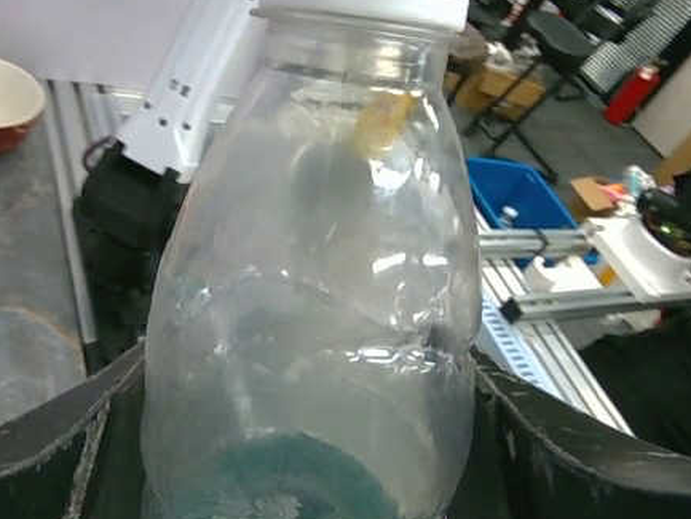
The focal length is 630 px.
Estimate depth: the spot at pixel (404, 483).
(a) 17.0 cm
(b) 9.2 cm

b

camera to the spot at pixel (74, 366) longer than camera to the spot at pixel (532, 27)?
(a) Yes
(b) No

b

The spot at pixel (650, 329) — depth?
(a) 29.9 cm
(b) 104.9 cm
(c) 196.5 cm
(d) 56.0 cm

b

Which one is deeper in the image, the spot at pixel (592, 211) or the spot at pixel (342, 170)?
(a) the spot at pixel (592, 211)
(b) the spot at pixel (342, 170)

a

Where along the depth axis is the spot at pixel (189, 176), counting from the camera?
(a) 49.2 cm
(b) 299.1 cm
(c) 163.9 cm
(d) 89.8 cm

a

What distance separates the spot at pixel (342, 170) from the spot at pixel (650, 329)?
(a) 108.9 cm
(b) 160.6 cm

a

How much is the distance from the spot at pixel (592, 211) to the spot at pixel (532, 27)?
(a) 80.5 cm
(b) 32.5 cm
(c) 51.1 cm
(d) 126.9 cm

a

